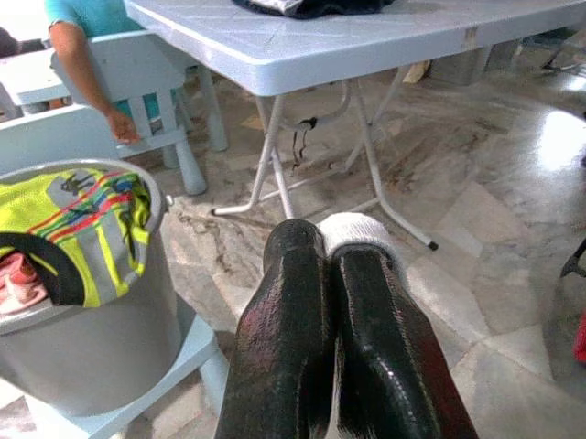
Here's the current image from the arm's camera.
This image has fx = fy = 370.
Question: Tell me by how much point <470, 394> is farther from the camera than point <131, 392>. Give it in mm.
Answer: 281

Question: Answer this for the image: point <102, 291> closer to the camera than point <446, 299>?
Answer: Yes.

Question: depth of point <548, 394>
Give it in mm.
Answer: 832

Question: distance point <131, 392> and point <548, 394>
Give it in mm.
Answer: 875

